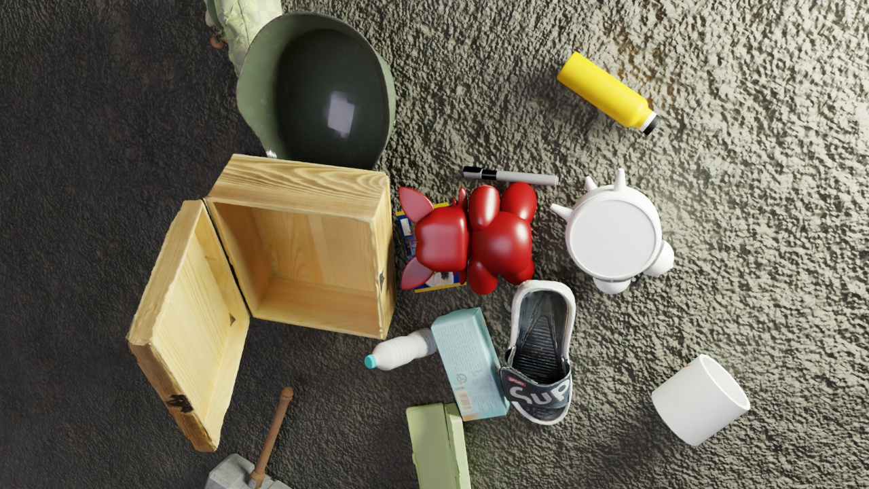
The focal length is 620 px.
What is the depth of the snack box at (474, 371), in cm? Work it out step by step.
Edges: (454, 311), (490, 418)
True span: about 18.1 cm
Span in pixels = sqrt((490 - 454)^2 + (418 - 311)^2) = 113 px
Distance from the camera = focal length * true span / span in pixels = 620 * 18.1 / 113 = 99.3 cm
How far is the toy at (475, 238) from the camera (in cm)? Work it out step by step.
Edges: (400, 203), (537, 203)
True span: about 19.8 cm
Span in pixels = 537 - 400 = 137 px
Distance from the camera = focal length * true span / span in pixels = 620 * 19.8 / 137 = 89.6 cm
